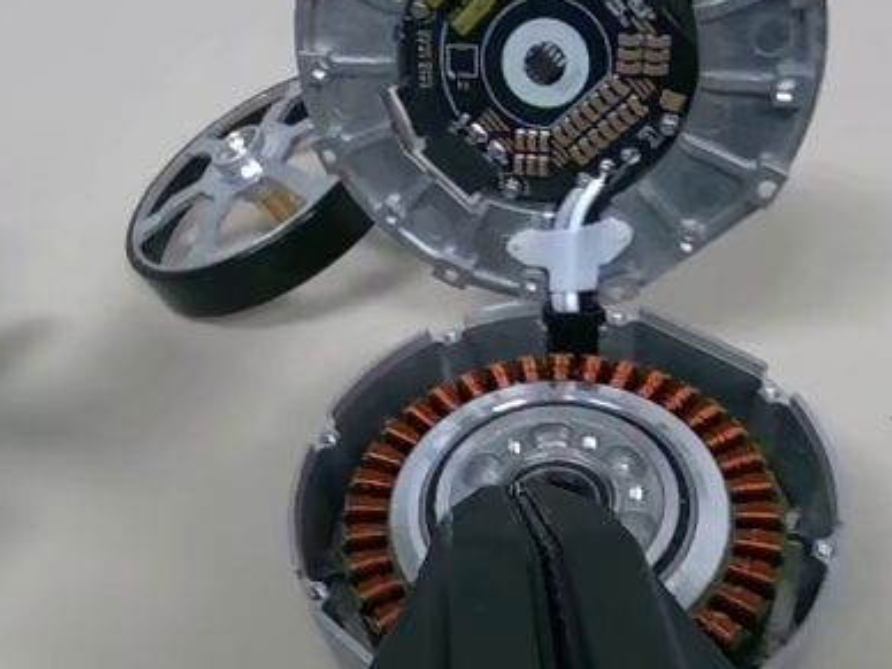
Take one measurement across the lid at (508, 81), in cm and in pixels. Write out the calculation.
Real size ≈ 9.1 cm
Edge pixels: (302, 81), (819, 81)
Apparent size = 819 - 302 = 517 px
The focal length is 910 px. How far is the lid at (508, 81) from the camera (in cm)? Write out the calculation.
Distance = focal length · real size / apparent size = 910 · 9.1 / 517 = 16.0 cm
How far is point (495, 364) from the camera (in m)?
0.186
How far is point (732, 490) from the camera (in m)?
0.158
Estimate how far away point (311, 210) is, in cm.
21.6
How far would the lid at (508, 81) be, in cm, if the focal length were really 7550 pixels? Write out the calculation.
Distance = focal length · real size / apparent size = 7550 · 9.1 / 517 = 132.9 cm
